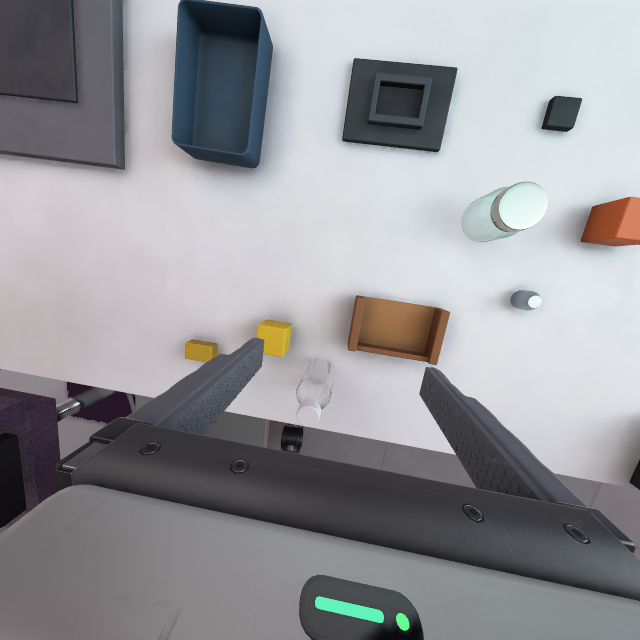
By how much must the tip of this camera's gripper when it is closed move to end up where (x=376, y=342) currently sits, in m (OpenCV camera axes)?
(0.067, -0.004, 0.173)

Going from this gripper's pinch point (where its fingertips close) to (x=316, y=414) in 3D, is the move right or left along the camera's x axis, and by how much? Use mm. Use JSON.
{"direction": "left", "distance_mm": 21}

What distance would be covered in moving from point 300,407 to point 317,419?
0.022m

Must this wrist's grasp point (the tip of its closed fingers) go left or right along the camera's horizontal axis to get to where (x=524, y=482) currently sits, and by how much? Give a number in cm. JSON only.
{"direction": "right", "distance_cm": 5.6}

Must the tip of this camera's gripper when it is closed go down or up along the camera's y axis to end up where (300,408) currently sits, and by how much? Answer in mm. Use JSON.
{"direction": "down", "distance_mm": 59}

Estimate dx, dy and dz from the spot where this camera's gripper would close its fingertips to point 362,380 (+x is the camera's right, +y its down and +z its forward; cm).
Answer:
(5.0, 5.8, 19.5)

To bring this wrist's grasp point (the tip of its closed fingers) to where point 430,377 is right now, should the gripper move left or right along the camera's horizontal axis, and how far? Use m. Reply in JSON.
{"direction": "right", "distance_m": 0.064}

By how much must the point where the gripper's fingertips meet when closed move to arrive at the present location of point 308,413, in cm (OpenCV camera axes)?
(-3.0, 6.4, 7.1)

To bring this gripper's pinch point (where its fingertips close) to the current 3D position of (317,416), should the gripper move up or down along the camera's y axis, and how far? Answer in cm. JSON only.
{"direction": "down", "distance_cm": 6.7}

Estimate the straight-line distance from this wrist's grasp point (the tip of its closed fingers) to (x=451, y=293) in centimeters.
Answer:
24.3

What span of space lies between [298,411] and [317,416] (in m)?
0.021

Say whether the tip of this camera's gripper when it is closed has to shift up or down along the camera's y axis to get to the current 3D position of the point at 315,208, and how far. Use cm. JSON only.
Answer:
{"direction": "up", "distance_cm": 19.4}

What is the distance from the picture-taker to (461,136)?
32.2cm

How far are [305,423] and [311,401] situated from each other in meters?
0.024

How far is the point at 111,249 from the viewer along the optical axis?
396 millimetres

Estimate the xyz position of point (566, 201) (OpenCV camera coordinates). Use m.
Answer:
(0.317, -0.152, 0.325)

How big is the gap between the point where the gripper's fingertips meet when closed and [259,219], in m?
0.266

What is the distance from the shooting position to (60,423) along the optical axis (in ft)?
3.680

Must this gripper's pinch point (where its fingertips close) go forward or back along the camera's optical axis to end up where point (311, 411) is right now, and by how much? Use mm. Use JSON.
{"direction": "forward", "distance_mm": 70}

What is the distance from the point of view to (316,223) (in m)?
0.360
